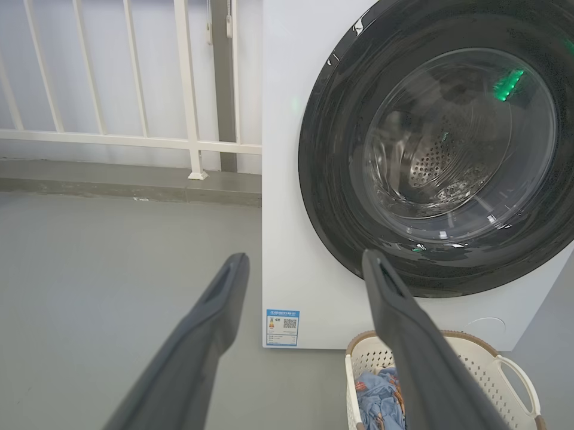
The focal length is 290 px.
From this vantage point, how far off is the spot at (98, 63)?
Approximately 102.2 cm.
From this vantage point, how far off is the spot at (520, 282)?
Approximately 51.9 cm.
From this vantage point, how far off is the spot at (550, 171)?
Approximately 39.6 cm.
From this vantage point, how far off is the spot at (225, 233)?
Approximately 98.9 cm.
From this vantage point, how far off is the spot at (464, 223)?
Approximately 48.9 cm.
